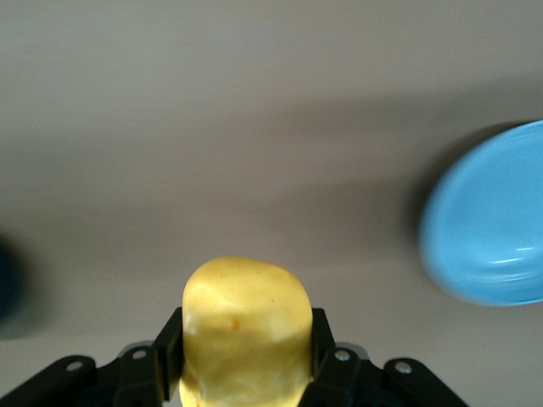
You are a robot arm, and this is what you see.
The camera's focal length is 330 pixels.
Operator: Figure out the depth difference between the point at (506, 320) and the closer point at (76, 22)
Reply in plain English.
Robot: My estimate is 109 mm.
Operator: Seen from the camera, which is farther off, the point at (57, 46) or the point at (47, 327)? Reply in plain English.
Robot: The point at (47, 327), by depth.
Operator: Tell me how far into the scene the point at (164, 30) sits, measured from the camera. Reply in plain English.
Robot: Its depth is about 282 mm.
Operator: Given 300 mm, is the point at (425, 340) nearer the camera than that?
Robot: No.
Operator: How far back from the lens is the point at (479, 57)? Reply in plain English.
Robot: Its depth is about 281 mm.
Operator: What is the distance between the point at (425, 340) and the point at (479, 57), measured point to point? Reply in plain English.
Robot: Just about 323 mm.
